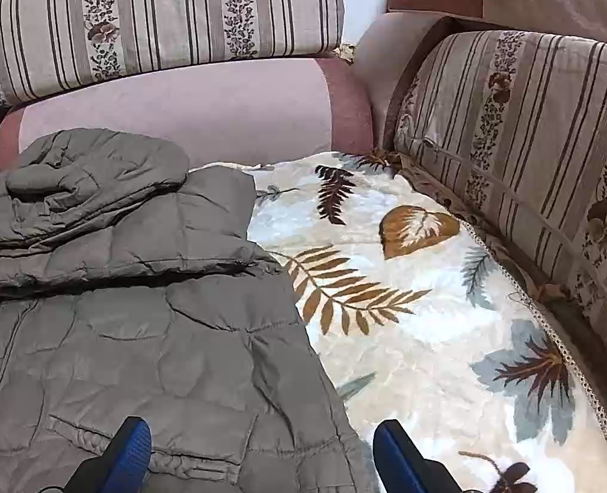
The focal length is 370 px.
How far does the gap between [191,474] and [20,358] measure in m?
0.192

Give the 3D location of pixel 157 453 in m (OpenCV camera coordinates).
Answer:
(-0.085, 0.118, 0.178)

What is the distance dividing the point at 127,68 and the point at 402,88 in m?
0.550

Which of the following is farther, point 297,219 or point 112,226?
point 297,219

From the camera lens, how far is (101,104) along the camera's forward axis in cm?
61.1

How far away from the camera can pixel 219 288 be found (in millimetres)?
317

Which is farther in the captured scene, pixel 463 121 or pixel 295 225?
pixel 463 121

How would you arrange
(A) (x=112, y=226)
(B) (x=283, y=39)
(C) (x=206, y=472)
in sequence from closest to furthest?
(C) (x=206, y=472), (A) (x=112, y=226), (B) (x=283, y=39)

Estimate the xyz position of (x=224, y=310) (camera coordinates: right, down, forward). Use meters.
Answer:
(-0.064, 0.051, 0.291)

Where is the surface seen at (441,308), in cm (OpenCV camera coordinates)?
(14.4, 5.8, 36.0)

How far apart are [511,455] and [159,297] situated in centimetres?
32.6

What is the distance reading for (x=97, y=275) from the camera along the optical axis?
30.8 cm

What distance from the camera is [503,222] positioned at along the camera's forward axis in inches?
18.84

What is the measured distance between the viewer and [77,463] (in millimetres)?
162

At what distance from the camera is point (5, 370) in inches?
8.63

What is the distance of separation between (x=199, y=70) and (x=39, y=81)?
1.100 ft

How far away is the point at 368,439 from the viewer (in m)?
0.228

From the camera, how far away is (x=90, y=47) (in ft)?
1.893

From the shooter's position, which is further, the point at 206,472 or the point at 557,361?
the point at 557,361

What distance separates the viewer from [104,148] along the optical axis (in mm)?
425

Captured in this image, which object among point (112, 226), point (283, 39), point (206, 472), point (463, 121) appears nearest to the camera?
point (206, 472)

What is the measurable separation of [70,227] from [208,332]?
19.3 cm

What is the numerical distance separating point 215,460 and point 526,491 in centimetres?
22.5
